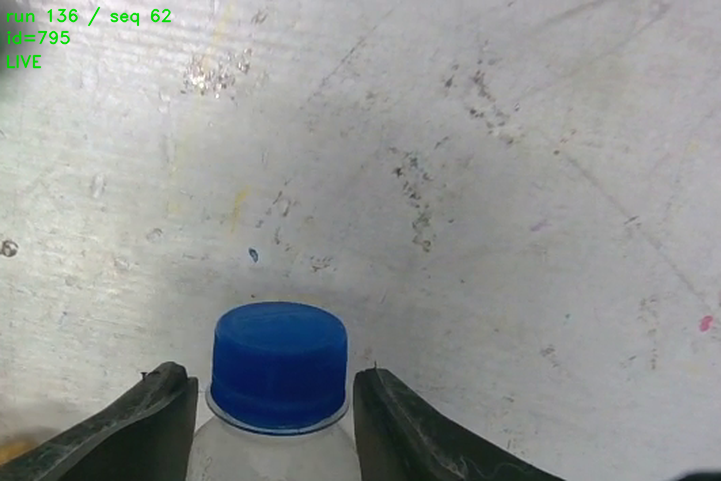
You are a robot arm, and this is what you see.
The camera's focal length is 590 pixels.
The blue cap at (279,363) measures 31mm across.
